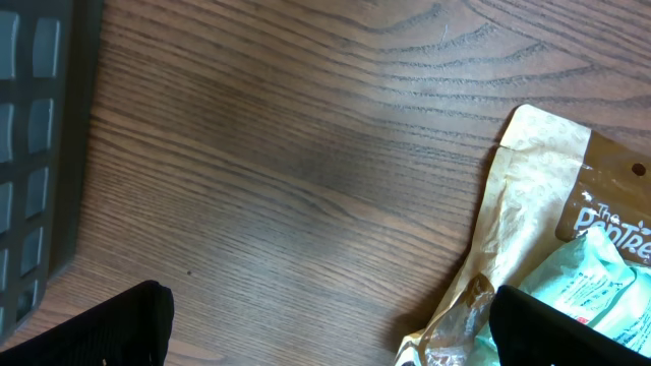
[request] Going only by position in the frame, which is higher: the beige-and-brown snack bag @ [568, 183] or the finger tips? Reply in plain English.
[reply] In the frame, the beige-and-brown snack bag @ [568, 183] appears higher than the finger tips.
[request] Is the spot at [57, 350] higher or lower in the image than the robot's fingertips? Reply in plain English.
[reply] In the image, the spot at [57, 350] appears lower than the robot's fingertips.
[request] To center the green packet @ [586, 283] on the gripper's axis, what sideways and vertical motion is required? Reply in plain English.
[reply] To line the gripper up with the green packet @ [586, 283] in its own frame, it should move 12.7cm to the right and 4.1cm down.
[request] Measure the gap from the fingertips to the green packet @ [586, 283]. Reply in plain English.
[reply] The Euclidean distance from the gripper fingertips to the green packet @ [586, 283] is 14.3cm.
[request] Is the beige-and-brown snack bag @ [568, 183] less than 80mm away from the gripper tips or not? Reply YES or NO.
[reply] NO.
